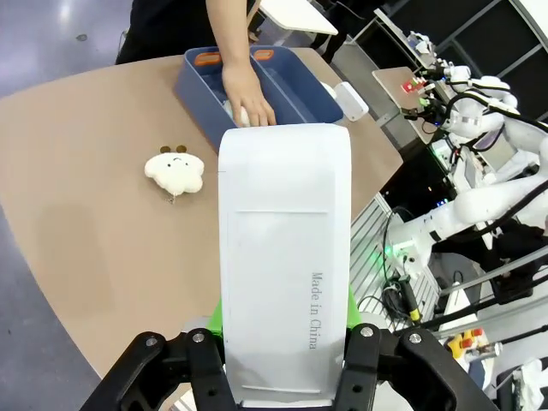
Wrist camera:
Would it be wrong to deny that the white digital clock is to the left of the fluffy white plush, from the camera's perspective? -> no
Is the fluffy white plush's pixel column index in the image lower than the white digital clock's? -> yes
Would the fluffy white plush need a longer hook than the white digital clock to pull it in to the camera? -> yes
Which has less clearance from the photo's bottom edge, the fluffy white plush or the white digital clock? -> the white digital clock
